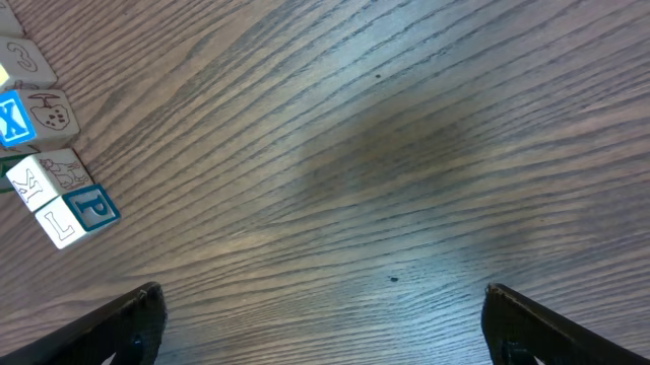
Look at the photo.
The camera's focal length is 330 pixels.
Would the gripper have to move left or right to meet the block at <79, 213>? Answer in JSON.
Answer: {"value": "left"}
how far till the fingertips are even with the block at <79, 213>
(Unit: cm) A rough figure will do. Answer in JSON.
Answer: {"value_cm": 11}
